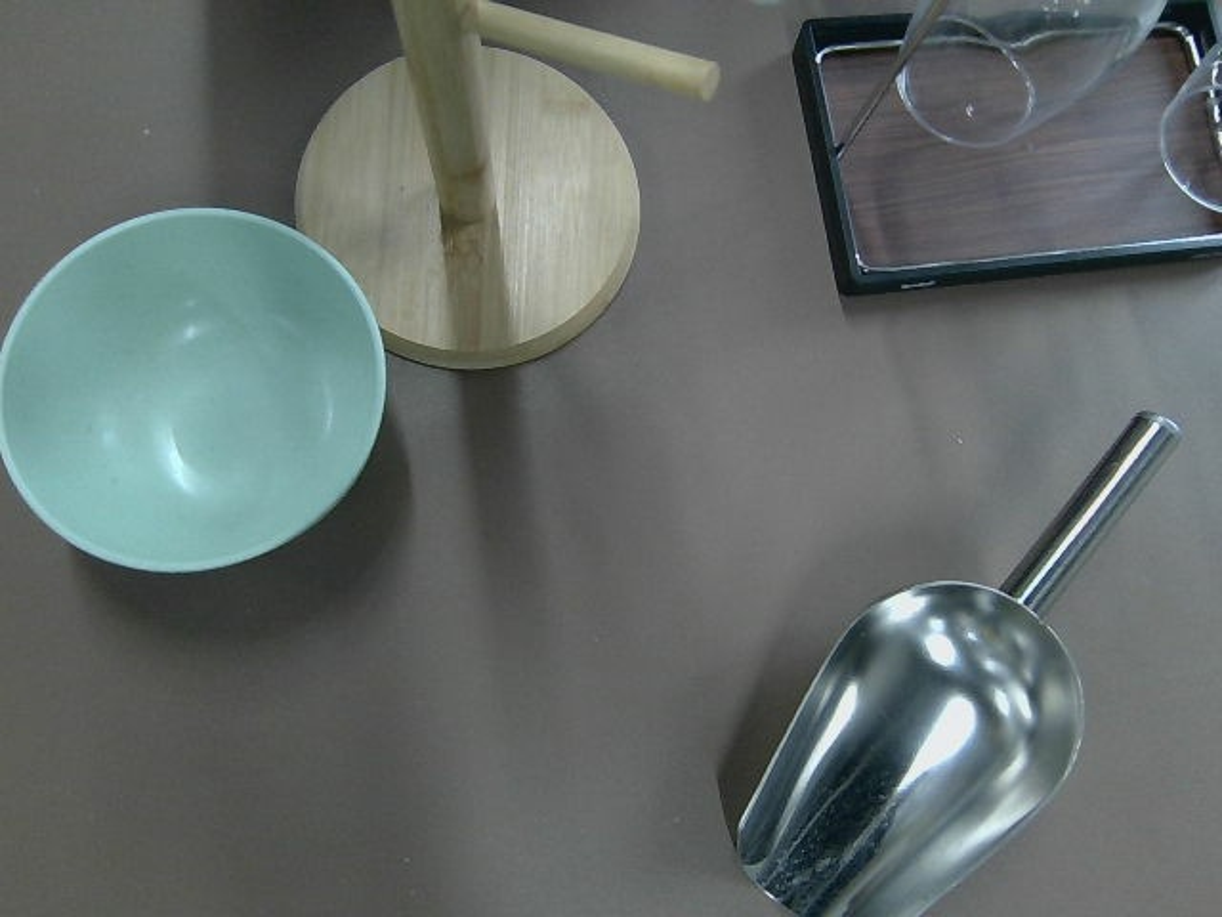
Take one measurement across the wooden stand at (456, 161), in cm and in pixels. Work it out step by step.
True size ≈ 14.6 cm
Endpoints: (335, 103), (634, 247)
Size in the image = √((634 - 335)² + (247 - 103)²) = 332 px
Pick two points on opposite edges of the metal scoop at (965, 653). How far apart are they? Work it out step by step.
True size ≈ 8.6 cm
Endpoints: (904, 592), (1071, 760)
Size in the image = √((1071 - 904)² + (760 - 592)²) = 237 px
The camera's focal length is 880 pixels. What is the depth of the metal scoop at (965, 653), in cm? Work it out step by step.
Distance = focal length × true size / size in the image = 880 × 8.6 / 237 = 31.9 cm
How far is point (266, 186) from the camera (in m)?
0.387
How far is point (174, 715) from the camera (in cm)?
34.2
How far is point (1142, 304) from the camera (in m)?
0.411
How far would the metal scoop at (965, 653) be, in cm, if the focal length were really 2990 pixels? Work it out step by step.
Distance = focal length × true size / size in the image = 2990 × 8.6 / 237 = 108.5 cm
